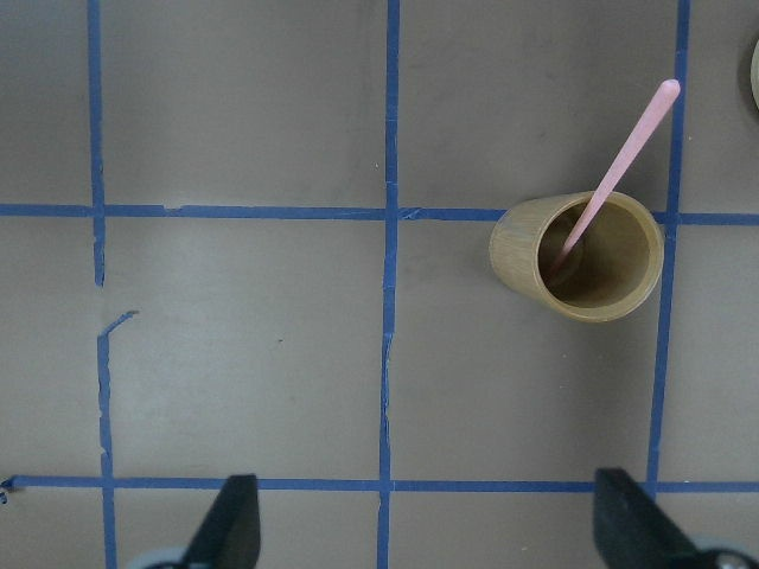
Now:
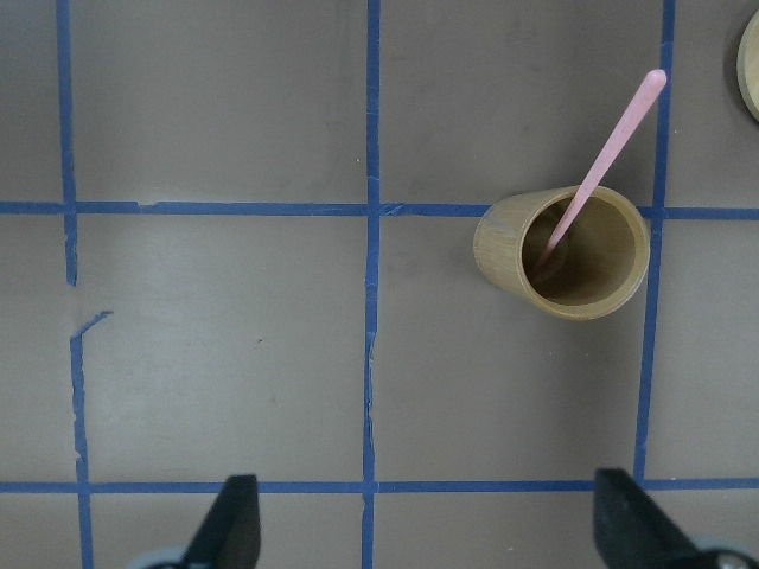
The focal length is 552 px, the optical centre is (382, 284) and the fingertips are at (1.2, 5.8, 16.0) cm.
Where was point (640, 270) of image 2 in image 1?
[654, 274]
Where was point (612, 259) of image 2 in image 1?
[626, 262]
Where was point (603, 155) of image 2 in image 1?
[617, 162]
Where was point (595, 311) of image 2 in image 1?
[610, 313]
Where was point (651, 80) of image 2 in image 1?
[665, 89]
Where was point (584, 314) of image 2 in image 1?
[598, 317]
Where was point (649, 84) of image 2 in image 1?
[663, 94]
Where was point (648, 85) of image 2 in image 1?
[662, 95]
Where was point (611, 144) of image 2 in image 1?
[626, 150]
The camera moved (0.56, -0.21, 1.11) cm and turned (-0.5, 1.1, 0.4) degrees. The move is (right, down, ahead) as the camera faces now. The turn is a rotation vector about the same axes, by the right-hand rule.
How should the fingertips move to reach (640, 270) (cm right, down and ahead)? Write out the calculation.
Match in image 1: (654, 274)
Lens distortion: small
With the camera's turn undone = (654, 274) rotated by (0.5, -1.1, -0.4) degrees = (641, 267)
Shift in y = 267 - 270 = -3 px, too small to triangulate
Depth by eye ~ 33.5 cm
Right of the camera = (x - centre x) * depth / focal length = (640 - 382) * 33.5 / 552 = 15.7 cm
Down from the camera = (y - centre y) * depth / focal length = (270 - 284) * 33.5 / 552 = -0.8 cm
Offset = (right, down, depth) - fingertips = (15.7, -0.8, 33.5) - (1.2, 5.8, 16.0) = (14.5, -6.6, 17.5) cm
Between the fingers? no
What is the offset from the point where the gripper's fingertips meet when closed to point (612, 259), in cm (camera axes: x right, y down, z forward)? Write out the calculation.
Match in image 1: (626, 262)
Lens distortion: small
With the camera's turn undone = (626, 262) rotated by (0.5, -1.1, -0.4) degrees = (613, 256)
Shift in y = 256 - 259 = -3 px, too small to triangulate
Depth by eye ~ 36.9 cm
Right of the camera = (x - centre x) * depth / focal length = (612 - 382) * 36.9 / 552 = 15.4 cm
Down from the camera = (y - centre y) * depth / focal length = (259 - 284) * 36.9 / 552 = -1.7 cm
Offset = (right, down, depth) - fingertips = (15.4, -1.7, 36.9) - (1.2, 5.8, 16.0) = (14.2, -7.5, 20.9) cm
Between the fingers? no
